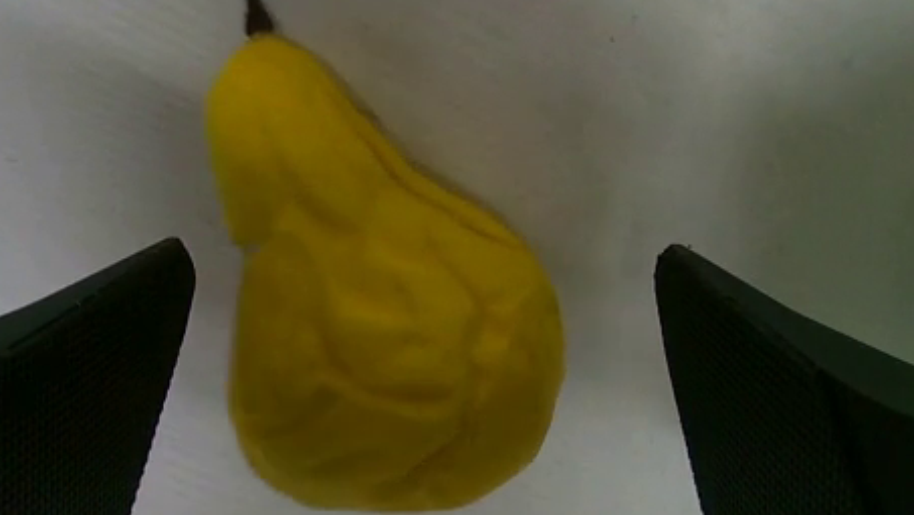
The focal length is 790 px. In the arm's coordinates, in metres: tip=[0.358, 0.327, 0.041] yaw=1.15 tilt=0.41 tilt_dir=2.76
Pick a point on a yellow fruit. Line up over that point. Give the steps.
Yellow fruit: at (398, 368)
Spot straight below the gripper: (421, 255)
Offset right in the image ≈ -0.003 m
Offset up in the image ≈ -0.011 m
Image right, in the arm's axes = (cos(yaw), sin(yaw)) = (cos(1.15), sin(1.15)) = (0.408, 0.913)
Image up, in the arm's axes = (-sin(yaw), cos(yaw)) = (-0.913, 0.408)
Move = offset right × image right + offset up × image up = -0.003 × (0.408, 0.913) + (-0.011) × (-0.913, 0.408) = (0.009, -0.007) m
Target = tip + move = (0.358, 0.327) + (0.009, -0.007) = (0.367, 0.320) m
Length of the move = √(0.009² + (-0.007)²) = 0.011 m
Lined up to begin with (within 0.02 m)? 0.011 < 0.02, so yes
